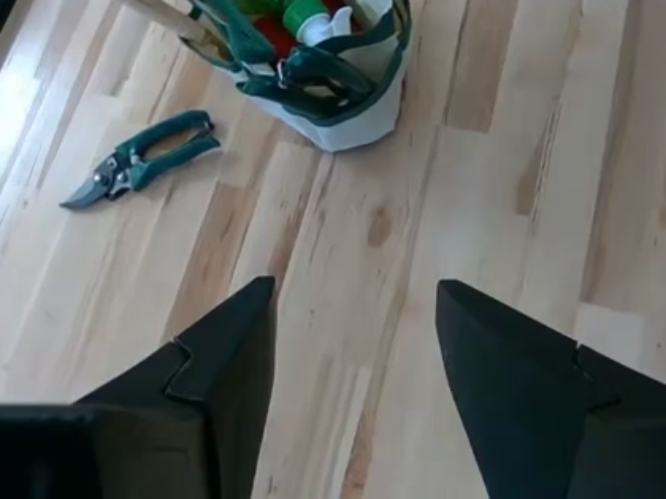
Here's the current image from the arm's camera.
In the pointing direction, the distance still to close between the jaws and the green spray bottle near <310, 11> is 24.0 centimeters.
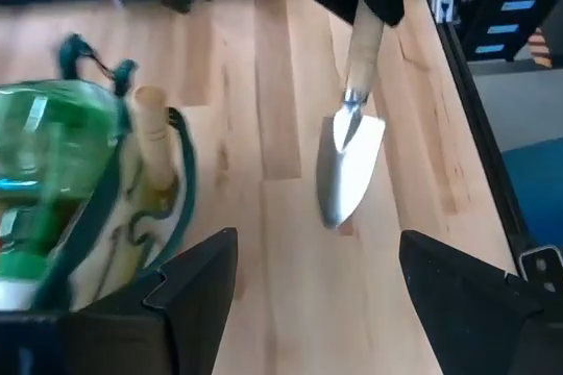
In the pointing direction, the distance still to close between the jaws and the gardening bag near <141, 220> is 10.4 centimeters.
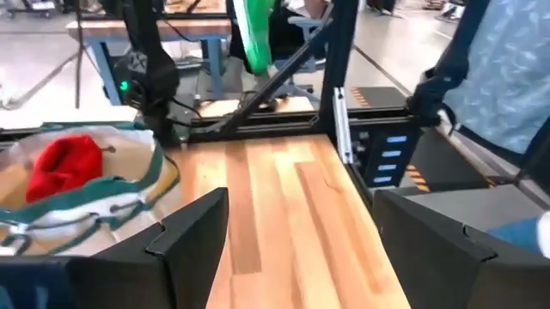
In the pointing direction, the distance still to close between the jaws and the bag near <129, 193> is 18.4 centimeters.
